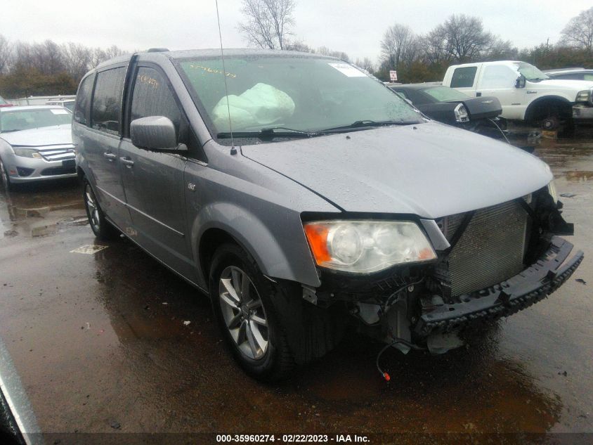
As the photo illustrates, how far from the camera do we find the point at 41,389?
2.55 meters

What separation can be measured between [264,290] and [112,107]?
8.44 ft

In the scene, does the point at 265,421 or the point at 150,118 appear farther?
the point at 150,118

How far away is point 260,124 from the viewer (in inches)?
107

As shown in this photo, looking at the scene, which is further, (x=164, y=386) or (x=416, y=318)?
(x=164, y=386)

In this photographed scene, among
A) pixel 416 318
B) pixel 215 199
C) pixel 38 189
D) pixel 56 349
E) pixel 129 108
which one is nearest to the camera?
pixel 416 318

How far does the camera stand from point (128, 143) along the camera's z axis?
349 cm

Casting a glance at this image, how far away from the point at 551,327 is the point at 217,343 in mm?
2167

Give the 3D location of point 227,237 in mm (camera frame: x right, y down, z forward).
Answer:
(-373, 80, 2422)

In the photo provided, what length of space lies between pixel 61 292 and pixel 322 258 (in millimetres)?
2911

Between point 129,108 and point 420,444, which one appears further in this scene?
point 129,108

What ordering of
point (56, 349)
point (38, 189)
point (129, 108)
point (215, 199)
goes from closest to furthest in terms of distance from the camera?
point (215, 199), point (56, 349), point (129, 108), point (38, 189)

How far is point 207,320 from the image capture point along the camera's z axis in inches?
129

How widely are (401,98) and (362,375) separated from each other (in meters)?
2.23

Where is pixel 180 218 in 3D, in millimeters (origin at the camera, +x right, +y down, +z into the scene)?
(-732, -22, 2847)

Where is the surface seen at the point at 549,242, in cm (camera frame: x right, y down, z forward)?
(137, 11, 243)

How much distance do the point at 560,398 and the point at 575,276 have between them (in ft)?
5.42

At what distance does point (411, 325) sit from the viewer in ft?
6.63

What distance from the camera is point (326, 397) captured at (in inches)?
92.7

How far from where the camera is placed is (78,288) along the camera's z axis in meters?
3.91

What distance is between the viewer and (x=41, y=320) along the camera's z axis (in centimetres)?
335

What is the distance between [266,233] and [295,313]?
1.29 ft

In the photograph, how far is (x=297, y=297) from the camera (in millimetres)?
2062
